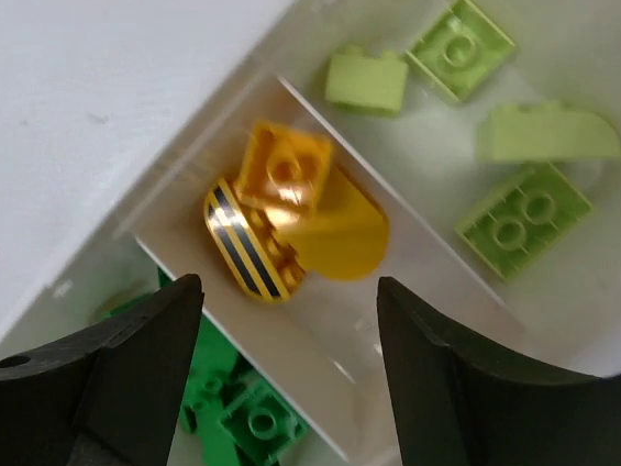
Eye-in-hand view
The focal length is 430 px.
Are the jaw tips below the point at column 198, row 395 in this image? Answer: nope
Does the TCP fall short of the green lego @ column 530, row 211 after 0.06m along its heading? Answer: nope
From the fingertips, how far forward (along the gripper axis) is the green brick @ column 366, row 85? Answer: about 0.078m
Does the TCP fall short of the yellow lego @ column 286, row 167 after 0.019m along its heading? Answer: yep
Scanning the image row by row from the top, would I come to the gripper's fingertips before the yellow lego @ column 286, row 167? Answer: nope
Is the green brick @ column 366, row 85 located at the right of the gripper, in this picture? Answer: yep
